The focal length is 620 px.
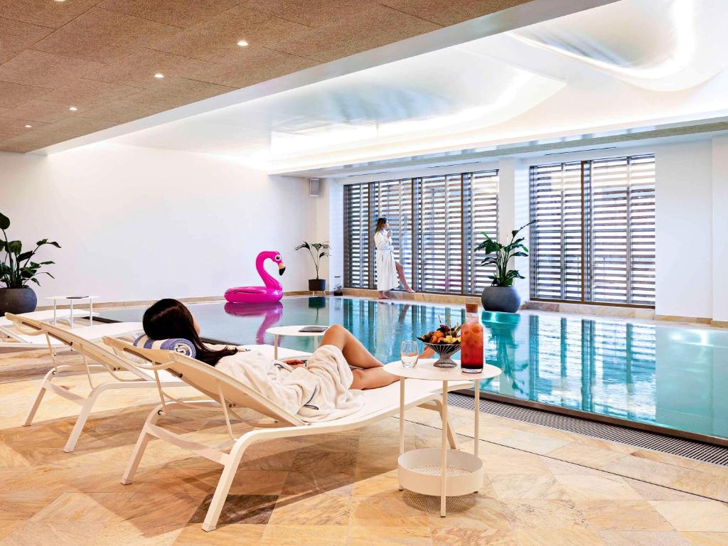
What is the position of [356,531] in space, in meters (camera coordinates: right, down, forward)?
(-0.03, 1.03, 2.50)

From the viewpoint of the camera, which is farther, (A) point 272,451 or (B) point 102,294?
(B) point 102,294

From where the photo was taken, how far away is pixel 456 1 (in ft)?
13.3

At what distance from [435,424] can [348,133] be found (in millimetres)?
8774

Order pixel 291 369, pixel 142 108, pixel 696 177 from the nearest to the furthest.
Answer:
pixel 291 369
pixel 142 108
pixel 696 177

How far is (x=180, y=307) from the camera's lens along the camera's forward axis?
3154 mm

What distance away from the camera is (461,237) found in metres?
13.4

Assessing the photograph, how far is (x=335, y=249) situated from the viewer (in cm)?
1565

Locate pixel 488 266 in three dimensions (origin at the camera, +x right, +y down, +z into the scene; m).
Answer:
(2.57, -0.12, 12.85)

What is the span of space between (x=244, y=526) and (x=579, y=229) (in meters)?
10.2

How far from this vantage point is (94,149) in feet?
39.5

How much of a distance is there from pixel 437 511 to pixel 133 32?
3975 millimetres

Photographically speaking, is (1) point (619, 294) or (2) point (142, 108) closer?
(2) point (142, 108)

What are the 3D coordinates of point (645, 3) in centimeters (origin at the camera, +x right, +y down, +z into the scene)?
(248, -238, 552)

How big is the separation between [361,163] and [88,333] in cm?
813

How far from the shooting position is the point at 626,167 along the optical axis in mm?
10930

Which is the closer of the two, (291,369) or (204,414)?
(291,369)

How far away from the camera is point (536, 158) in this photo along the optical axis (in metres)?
11.8

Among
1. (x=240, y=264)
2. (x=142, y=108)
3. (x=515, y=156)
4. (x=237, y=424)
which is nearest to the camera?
(x=237, y=424)

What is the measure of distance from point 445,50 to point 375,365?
458 centimetres

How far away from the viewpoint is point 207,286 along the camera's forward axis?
13.8 m

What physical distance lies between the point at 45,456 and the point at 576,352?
16.7 feet

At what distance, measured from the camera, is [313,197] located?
15.6m
